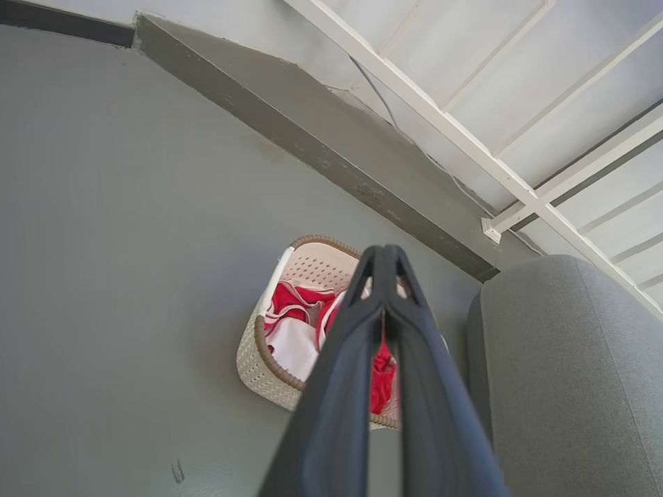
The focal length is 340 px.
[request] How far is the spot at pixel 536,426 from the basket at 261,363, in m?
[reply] 0.421 m
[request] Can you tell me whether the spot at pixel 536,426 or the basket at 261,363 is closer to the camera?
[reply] The basket at 261,363
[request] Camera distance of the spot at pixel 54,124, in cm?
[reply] 53.3 cm
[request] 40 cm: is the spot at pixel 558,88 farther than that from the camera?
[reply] Yes
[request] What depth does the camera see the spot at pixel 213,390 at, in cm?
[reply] 46.6 cm
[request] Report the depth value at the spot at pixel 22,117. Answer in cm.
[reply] 51.1 cm
